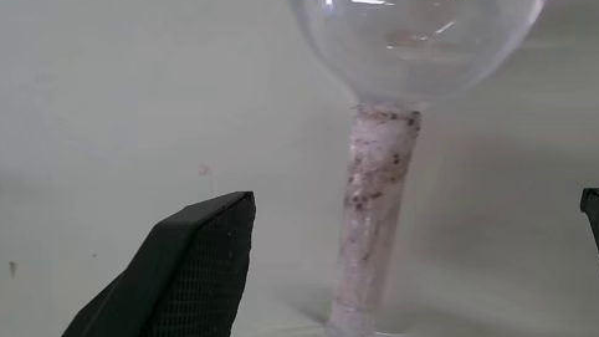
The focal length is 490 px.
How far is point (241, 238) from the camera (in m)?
0.096
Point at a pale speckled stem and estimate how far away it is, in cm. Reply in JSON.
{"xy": [385, 129], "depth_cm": 12.1}
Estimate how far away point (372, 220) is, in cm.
12.9
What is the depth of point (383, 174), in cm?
12.6
